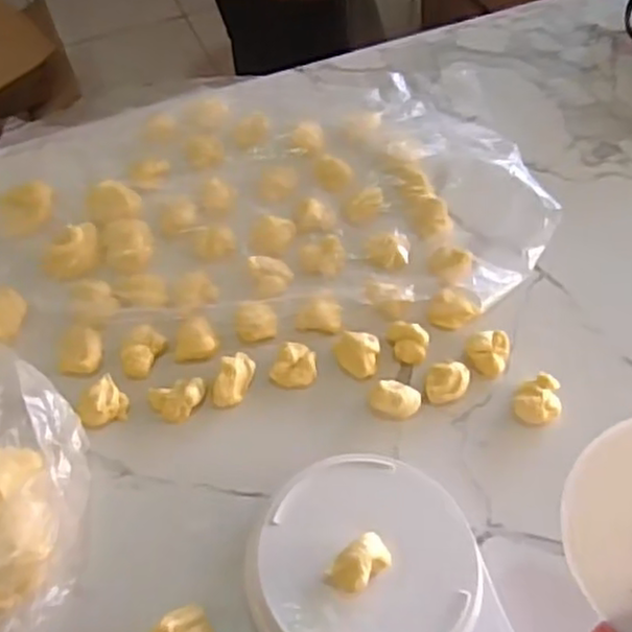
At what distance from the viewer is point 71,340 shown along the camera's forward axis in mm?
512

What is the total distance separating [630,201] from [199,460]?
41.6 cm

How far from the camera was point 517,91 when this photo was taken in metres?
0.701

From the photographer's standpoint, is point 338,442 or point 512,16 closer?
point 338,442

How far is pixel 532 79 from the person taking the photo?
70.9 centimetres

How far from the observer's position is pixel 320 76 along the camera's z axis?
0.698 m

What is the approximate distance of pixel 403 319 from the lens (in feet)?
1.788

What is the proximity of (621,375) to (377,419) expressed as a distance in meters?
0.183

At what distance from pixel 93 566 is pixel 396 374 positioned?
0.246 meters

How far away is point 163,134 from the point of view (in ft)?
2.033

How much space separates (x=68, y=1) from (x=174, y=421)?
79.59 inches

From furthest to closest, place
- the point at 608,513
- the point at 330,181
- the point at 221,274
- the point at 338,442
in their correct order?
the point at 330,181 > the point at 221,274 > the point at 338,442 > the point at 608,513

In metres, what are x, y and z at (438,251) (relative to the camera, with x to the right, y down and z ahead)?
(0.095, -0.051, 0.579)

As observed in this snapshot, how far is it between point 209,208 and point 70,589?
308mm

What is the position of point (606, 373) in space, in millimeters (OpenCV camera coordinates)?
(210, 42, 543)

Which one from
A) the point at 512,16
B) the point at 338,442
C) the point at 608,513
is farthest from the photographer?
the point at 512,16

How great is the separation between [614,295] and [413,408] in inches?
7.74

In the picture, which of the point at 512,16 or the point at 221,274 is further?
the point at 512,16

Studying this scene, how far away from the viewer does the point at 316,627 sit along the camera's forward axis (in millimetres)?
396

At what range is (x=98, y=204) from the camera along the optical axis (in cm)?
57.1

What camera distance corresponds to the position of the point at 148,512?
46.6 centimetres

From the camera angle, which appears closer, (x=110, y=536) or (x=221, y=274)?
(x=110, y=536)

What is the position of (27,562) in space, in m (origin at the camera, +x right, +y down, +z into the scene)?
(-0.164, 0.140, 0.400)
